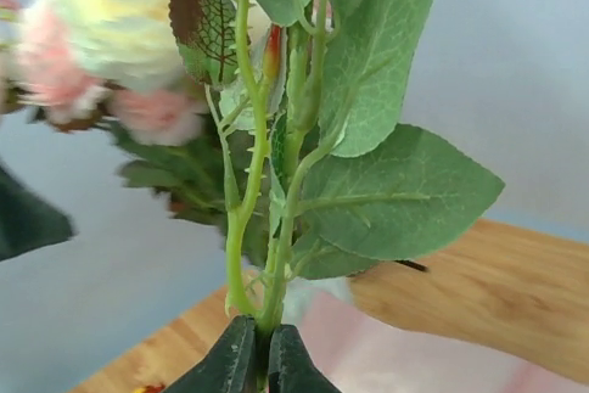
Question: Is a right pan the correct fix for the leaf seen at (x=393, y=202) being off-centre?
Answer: Yes

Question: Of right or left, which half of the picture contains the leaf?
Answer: Right

